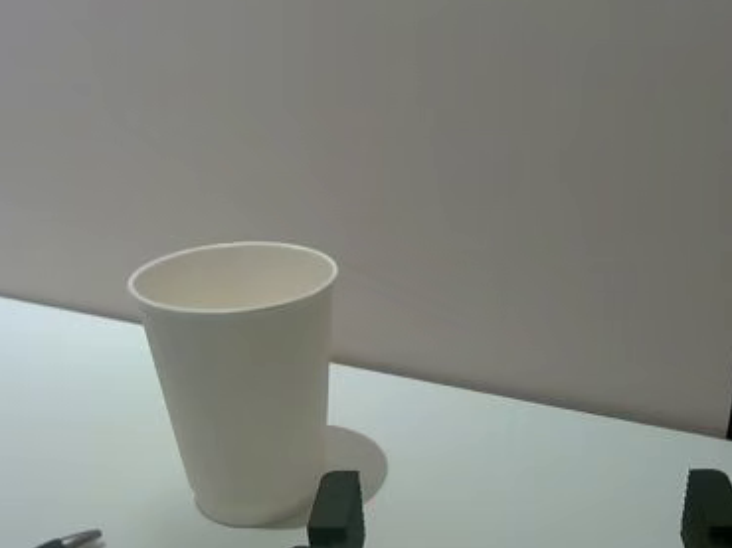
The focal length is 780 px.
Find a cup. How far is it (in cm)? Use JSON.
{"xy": [236, 315], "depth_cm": 30.3}
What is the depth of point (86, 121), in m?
0.520
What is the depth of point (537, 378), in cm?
47.2
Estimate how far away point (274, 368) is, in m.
0.323
